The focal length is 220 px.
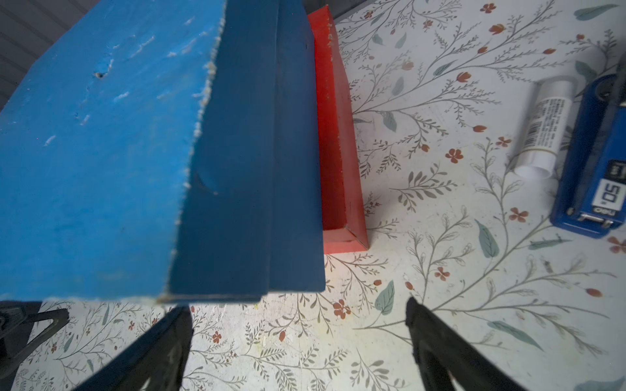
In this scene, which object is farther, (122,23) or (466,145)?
(466,145)

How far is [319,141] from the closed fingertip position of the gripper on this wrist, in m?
0.135

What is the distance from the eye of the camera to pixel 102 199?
71 millimetres

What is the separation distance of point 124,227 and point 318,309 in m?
0.241

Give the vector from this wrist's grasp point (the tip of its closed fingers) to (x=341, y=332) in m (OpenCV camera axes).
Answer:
(0.041, 0.093, 0.145)

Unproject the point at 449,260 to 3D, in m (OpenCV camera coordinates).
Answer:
(0.148, 0.065, 0.222)

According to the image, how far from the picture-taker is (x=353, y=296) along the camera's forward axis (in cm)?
24.7

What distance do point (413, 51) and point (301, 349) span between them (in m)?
0.408

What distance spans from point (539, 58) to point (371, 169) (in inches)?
8.56

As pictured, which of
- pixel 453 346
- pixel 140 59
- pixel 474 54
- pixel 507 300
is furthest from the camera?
pixel 474 54

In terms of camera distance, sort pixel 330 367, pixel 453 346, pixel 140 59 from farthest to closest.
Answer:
1. pixel 330 367
2. pixel 140 59
3. pixel 453 346

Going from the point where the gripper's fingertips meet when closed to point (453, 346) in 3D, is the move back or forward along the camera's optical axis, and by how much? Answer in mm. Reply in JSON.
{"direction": "back", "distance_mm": 26}

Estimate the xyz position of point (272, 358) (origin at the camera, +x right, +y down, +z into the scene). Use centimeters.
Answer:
(-3.7, 18.5, 26.1)

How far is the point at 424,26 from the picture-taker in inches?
13.17

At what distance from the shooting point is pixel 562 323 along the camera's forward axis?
0.176 metres

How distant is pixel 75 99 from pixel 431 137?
0.326 m

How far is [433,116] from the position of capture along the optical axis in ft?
0.920

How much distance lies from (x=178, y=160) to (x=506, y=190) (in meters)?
0.289

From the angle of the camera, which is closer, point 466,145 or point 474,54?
point 466,145

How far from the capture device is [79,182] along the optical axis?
84 millimetres

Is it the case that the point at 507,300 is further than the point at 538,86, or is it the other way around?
the point at 538,86

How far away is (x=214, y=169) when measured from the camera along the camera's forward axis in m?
0.067

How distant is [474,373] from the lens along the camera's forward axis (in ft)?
0.200

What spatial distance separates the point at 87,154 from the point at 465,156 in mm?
317

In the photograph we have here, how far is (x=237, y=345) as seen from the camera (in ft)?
0.935

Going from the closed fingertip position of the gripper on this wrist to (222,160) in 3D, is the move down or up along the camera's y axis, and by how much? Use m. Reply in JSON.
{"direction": "up", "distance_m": 0.060}

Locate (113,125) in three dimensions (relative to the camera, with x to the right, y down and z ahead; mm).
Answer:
(-78, -25, 90)
